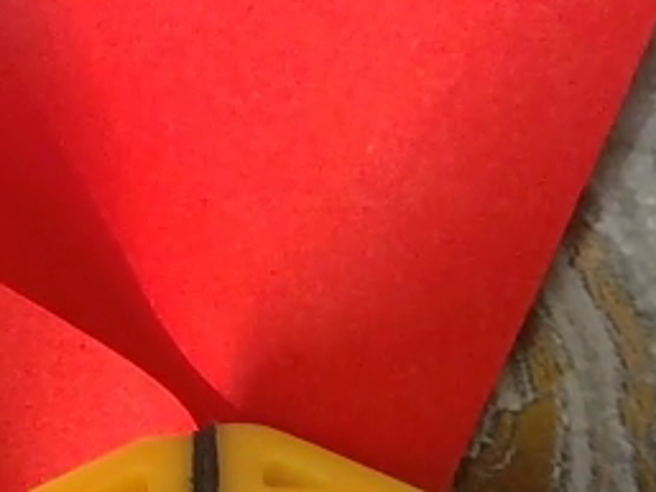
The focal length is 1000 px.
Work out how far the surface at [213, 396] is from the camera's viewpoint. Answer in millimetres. approximately 101mm
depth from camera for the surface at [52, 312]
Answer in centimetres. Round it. approximately 11cm
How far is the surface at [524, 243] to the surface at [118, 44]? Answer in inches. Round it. approximately 2in
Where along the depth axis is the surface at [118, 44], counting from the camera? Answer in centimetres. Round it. approximately 10cm
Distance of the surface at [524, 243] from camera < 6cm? no
